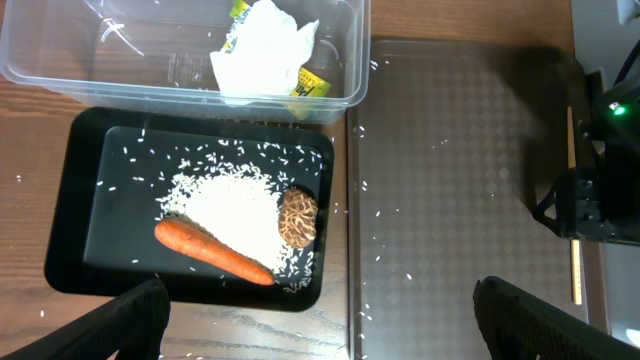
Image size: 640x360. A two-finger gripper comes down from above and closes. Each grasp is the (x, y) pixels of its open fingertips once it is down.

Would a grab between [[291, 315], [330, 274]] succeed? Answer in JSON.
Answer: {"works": false, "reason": "slips"}

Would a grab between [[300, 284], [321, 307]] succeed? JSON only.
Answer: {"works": true}

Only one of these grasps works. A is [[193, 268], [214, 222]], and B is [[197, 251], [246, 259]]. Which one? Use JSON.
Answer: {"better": "A", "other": "too_narrow"}

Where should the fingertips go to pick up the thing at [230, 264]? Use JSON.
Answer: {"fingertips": [[210, 272], [229, 233]]}

